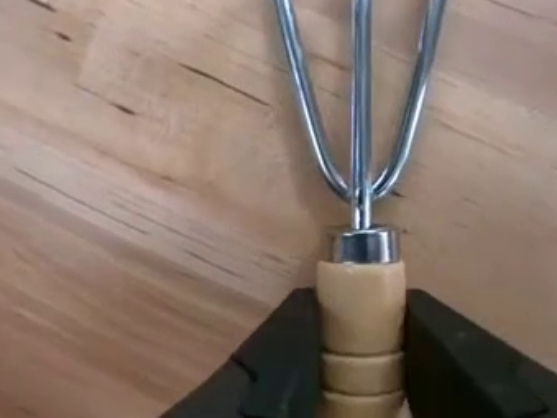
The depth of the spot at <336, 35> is one hundred five millimetres.
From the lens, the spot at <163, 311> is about one hundred twelve millimetres away.
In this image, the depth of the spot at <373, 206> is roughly one hundred six millimetres.
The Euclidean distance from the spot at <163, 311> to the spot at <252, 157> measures thirty-seven millimetres.
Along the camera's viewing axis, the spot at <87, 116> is one hundred eleven millimetres out.
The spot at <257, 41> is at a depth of one hundred seven millimetres.
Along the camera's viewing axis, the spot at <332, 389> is ninety-four millimetres out.
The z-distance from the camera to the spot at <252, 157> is one hundred eight millimetres.
